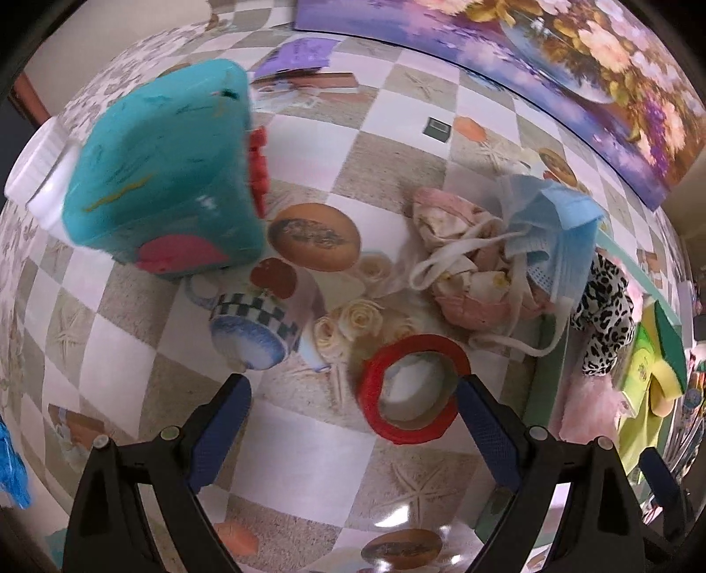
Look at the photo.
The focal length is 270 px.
The blue face mask located at (556,229) is at a depth of 9.2 centimetres.
Depth comparison of point (462,145) and the teal plush cube located at (163,176): the farther is point (462,145).
The camera is separated from point (518,288) by 11.1 centimetres.
Relative to the camera, point (269,141) sits at a depth of 15.7 centimetres.
The camera depth at point (174,401) is 12.1 centimetres.
Point (298,272) has a depth from the camera of 14.2 centimetres.
